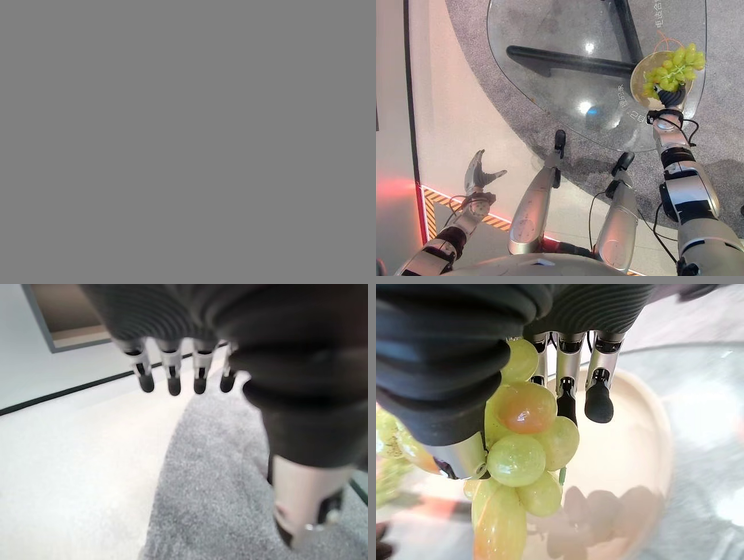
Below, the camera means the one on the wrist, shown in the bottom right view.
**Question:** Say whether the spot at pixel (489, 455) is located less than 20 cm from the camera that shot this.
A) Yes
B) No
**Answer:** A)

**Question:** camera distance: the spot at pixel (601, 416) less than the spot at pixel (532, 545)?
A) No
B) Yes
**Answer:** B)

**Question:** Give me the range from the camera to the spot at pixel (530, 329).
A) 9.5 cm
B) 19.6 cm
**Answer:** A)

